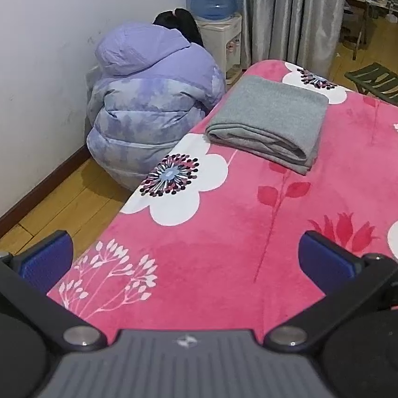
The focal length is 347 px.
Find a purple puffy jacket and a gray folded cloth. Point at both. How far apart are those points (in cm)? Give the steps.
Purple puffy jacket: at (150, 99), depth: about 106.0 cm
Gray folded cloth: at (270, 117), depth: about 77.2 cm
Gap in the image plane: about 31.4 cm
Depth gap = 106.0 - 77.2 = 28.8 cm
Total distance = sqrt(gap in the image plane^2 + depth gap^2) = sqrt(31.4^2 + 28.8^2) = 42.6 cm
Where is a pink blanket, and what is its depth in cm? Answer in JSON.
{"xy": [253, 206], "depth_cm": 65.1}
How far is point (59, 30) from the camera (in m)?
1.153
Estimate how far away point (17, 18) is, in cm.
99.2
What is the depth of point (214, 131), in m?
0.788
